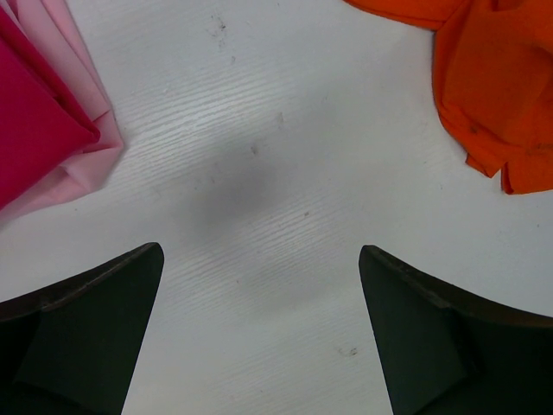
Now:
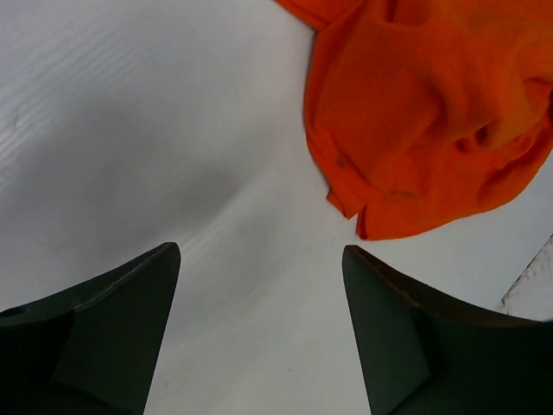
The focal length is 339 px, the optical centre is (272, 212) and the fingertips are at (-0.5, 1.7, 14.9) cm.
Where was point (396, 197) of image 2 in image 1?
[540, 150]
